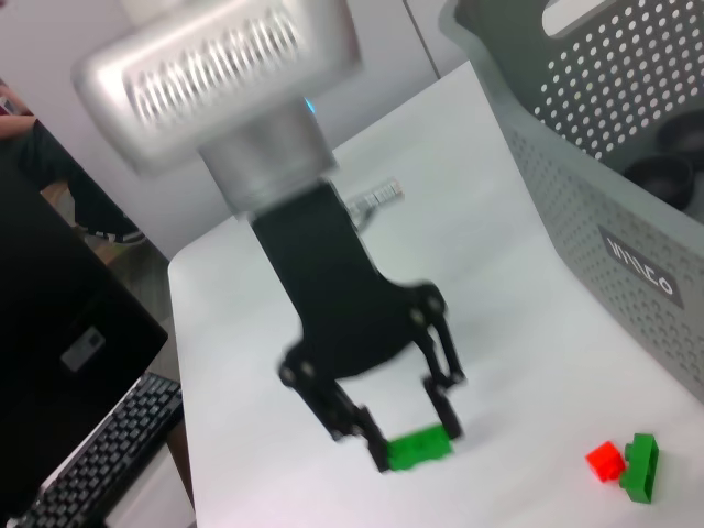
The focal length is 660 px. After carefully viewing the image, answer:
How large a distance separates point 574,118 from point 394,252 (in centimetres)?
18.6

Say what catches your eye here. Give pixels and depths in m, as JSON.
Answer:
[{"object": "green block", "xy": [419, 448], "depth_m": 0.376}, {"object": "keyboard", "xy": [99, 462], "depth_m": 0.850}, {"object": "loose blocks", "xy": [622, 464], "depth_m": 0.343}]

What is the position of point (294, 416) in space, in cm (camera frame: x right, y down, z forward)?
(-4.8, 10.9, 49.2)

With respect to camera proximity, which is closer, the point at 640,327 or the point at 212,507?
the point at 640,327

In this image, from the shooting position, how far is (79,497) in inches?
32.28

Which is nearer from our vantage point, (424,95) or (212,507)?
(212,507)

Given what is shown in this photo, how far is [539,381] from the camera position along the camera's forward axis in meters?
0.41

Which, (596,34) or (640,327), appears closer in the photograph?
(640,327)

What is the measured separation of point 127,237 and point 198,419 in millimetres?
1842

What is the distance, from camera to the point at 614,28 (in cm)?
43.6

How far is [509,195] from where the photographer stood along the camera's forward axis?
0.55 metres

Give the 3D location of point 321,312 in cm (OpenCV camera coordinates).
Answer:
(-1.8, 2.2, 32.7)

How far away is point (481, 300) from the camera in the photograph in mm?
482

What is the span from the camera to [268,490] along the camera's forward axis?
0.46 m

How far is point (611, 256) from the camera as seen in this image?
33.5 centimetres

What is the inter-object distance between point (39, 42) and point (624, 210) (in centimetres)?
59.2

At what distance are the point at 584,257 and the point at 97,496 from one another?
0.67m

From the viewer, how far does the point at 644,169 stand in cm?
46.7
